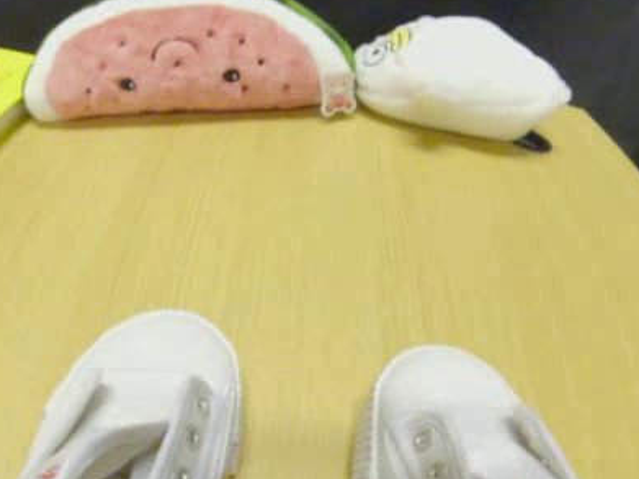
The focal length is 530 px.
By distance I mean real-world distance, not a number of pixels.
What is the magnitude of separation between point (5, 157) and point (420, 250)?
375 millimetres

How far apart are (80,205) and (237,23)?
0.752ft

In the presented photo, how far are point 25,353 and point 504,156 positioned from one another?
45.9cm

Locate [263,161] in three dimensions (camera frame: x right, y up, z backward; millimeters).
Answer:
(-43, 76, -438)

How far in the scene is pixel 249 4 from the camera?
0.428 meters

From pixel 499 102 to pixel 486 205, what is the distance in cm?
11.8

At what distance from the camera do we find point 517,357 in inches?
11.55

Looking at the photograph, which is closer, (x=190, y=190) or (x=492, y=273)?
(x=492, y=273)

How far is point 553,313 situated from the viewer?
0.331 metres

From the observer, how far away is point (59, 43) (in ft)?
1.355

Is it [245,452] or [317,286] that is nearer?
[245,452]

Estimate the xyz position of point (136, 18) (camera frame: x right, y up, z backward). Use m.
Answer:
(-0.139, 0.236, -0.411)

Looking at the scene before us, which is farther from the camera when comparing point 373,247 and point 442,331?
point 373,247

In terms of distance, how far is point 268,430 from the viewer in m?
0.234

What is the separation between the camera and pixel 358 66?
1.626 feet

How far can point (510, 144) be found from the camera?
20.45 inches

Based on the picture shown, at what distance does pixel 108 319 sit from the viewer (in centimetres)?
28.0
